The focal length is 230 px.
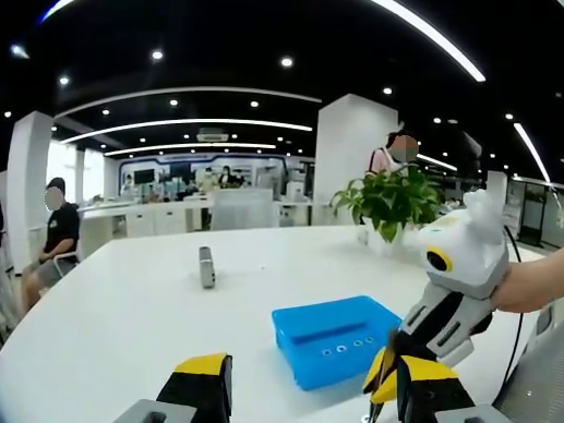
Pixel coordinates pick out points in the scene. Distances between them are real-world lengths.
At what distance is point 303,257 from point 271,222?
1094 mm

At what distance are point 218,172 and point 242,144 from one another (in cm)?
82.6

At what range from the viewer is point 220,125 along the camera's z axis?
494.6cm

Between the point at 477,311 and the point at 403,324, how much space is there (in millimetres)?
78

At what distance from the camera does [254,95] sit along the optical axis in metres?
3.846

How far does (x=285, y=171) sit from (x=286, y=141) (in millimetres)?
748

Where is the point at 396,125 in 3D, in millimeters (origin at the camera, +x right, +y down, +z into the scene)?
(1713, -1409, 3123)

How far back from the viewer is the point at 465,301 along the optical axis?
136 mm

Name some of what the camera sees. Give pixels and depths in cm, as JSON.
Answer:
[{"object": "potted plant", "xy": [392, 204], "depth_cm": 63.7}]

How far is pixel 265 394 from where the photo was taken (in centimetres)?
20.4

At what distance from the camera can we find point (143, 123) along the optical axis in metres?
4.134

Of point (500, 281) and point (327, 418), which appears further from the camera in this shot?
point (327, 418)

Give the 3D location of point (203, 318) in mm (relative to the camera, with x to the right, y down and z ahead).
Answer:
(-147, 185, 365)

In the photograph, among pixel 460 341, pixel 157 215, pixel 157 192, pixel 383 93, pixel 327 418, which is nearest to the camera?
pixel 460 341

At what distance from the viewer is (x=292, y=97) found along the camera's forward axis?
370.1 cm

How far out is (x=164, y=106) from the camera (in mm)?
3736

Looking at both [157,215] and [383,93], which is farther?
[383,93]

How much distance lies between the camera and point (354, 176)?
118.65 inches
